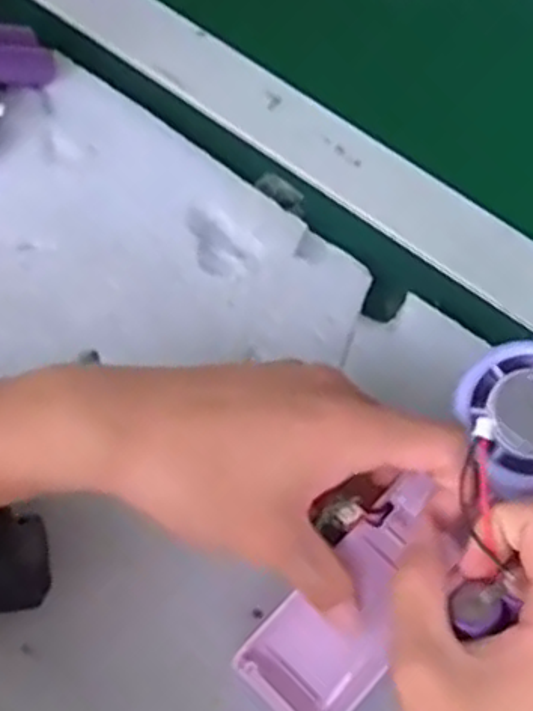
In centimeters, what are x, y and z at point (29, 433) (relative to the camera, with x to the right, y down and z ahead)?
(-7.6, 2.5, 28.7)

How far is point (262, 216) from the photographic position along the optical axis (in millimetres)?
411

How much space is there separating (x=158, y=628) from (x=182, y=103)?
0.896 feet

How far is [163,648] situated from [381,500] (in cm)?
10.0

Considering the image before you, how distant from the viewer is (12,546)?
321 mm

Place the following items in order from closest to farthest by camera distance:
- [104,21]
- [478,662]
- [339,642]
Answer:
[478,662] < [339,642] < [104,21]

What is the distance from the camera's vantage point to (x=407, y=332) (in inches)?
15.49

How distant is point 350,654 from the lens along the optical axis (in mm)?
326

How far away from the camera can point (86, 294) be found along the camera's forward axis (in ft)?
1.29

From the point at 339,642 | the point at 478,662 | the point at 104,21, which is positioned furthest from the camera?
the point at 104,21

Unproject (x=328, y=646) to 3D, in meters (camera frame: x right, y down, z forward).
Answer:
(0.023, 0.107, 0.327)

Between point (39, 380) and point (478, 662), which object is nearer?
point (478, 662)

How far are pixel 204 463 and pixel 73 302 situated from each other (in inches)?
5.24

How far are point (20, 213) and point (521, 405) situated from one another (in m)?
0.24

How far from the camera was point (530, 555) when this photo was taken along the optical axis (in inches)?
10.89

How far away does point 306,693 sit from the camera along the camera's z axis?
12.73 inches

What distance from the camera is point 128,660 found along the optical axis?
33.7 cm

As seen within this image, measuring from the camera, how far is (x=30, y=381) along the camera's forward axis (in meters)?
0.30

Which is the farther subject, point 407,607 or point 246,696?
point 246,696

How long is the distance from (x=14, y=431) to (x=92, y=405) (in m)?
0.03

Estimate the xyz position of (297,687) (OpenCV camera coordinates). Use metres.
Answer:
(0.011, 0.121, 0.324)

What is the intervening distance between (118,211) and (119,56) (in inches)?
4.63

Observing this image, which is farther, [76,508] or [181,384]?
[76,508]
